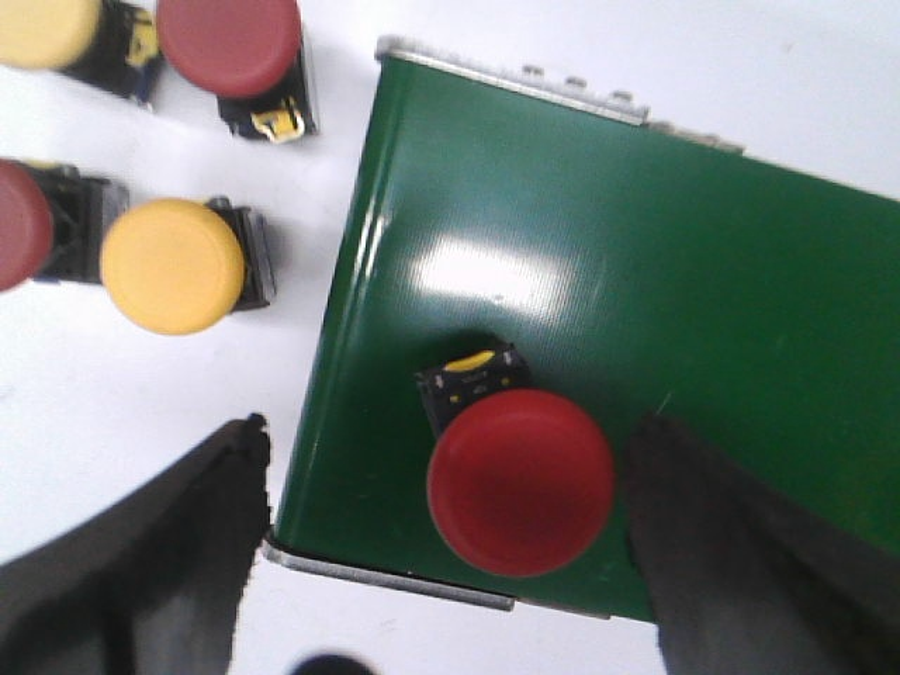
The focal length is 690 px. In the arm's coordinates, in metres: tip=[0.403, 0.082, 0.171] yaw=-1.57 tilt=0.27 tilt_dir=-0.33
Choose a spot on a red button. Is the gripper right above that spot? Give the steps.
Red button: pixel (521, 471)
Where the gripper would land: (418, 399)
Offset right in the image ≈ 0.021 m
Offset up in the image ≈ -0.008 m
Image right, in the arm's axes = (cos(yaw), sin(yaw)) = (cos(-1.57), sin(-1.57)) = (0.001, -1.000)
Image up, in the arm's axes = (-sin(yaw), cos(yaw)) = (1.000, 0.001)
Move = offset right * image right + offset up * image up = 0.021 * (0.001, -1.000) + (-0.008) * (1.000, 0.001) = (-0.008, -0.021) m
New position = tip + move = (0.403, 0.082) + (-0.008, -0.021) = (0.395, 0.061) m
Length of the move = sqrt((-0.008)^2 + (-0.021)^2) = 0.022 m
Lined up (within 0.02 m)? 0.022 >= 0.02, so no
